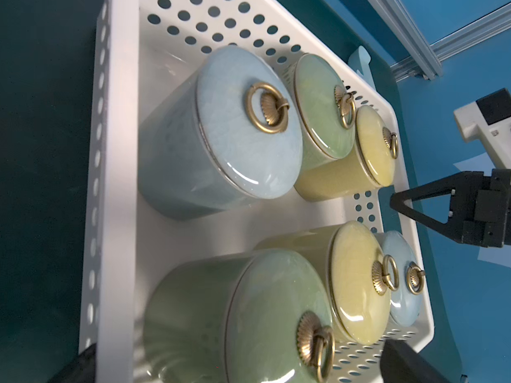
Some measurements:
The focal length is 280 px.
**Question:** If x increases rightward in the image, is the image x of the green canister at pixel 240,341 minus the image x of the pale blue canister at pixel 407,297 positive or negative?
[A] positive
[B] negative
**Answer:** [B]

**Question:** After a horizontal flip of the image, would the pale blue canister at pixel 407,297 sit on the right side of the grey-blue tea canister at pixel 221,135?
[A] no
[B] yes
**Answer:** [A]

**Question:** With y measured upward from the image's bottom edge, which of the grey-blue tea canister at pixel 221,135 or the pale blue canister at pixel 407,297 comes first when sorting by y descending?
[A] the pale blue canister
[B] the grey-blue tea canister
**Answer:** [B]

